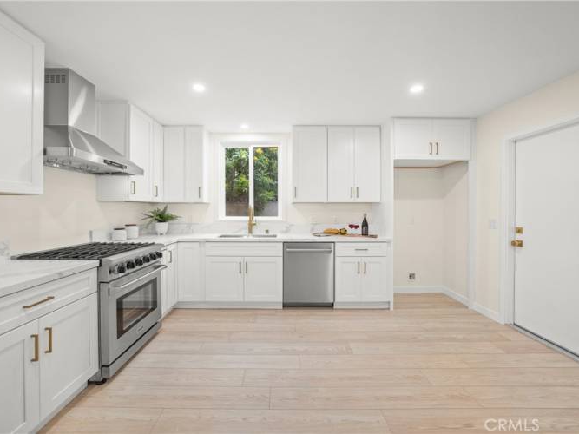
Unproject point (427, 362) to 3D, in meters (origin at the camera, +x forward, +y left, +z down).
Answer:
(2.60, -1.18, 1.25)

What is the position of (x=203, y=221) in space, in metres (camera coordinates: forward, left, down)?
(4.64, 1.36, 0.07)

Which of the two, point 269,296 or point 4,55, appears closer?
point 4,55

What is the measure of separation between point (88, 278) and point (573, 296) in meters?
4.03

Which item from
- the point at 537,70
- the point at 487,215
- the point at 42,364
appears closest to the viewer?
the point at 42,364

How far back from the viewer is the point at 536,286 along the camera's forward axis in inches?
124

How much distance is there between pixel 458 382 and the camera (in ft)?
7.55

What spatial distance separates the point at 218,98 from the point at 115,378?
2.75 m

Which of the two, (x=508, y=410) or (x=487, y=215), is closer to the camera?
(x=508, y=410)

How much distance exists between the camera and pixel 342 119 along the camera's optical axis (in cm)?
400

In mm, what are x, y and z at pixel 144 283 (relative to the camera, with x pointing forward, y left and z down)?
(2719, 1344, 613)

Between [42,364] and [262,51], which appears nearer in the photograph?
[42,364]

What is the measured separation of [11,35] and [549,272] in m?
4.75

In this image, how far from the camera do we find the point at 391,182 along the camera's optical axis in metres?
3.98

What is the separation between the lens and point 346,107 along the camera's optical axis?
351cm

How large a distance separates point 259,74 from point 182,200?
2301 mm

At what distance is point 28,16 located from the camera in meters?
1.82

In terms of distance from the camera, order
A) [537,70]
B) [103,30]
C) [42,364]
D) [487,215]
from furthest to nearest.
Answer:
[487,215] > [537,70] > [103,30] > [42,364]

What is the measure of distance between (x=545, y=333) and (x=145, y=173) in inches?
186

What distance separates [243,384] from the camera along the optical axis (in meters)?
2.24

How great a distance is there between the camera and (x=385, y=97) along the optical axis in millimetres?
3225

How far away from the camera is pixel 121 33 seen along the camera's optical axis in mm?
2015

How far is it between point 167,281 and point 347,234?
2.54 meters
